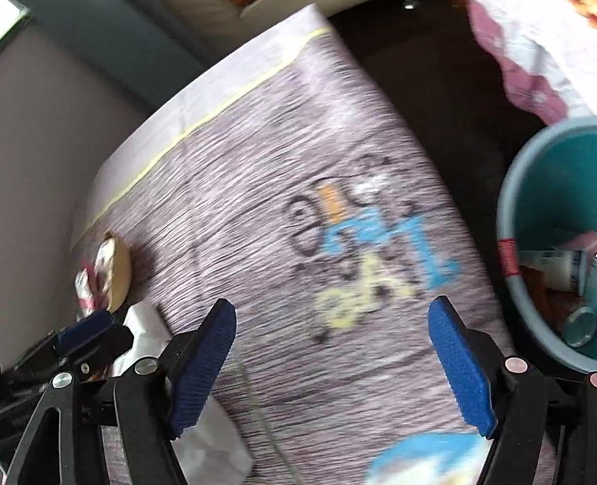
1. Figure out whether point (470,250) or point (201,82) is nearer the camera.
point (470,250)
2. depth from camera for point (137,326)
Give it in inches.
11.0
3. Could you estimate how far point (318,185) is from the camera, in inches?
10.0
4. please estimate depth for point (454,286)
Give it in inches.
7.1
